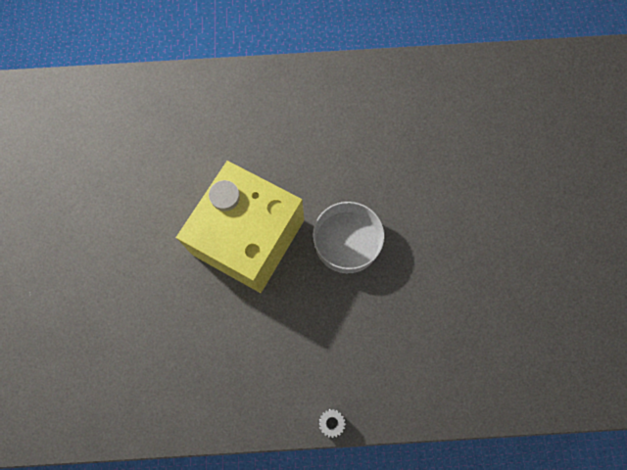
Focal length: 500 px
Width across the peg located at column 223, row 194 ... 3.4cm
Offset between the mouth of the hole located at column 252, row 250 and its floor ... 0.9cm
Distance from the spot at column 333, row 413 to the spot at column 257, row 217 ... 23.3cm
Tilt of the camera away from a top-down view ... 17 degrees
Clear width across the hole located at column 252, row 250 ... 1.7cm
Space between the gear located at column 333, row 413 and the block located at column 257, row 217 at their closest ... 15.7cm
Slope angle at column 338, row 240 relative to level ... 0 degrees
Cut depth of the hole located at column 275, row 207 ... 0.4cm
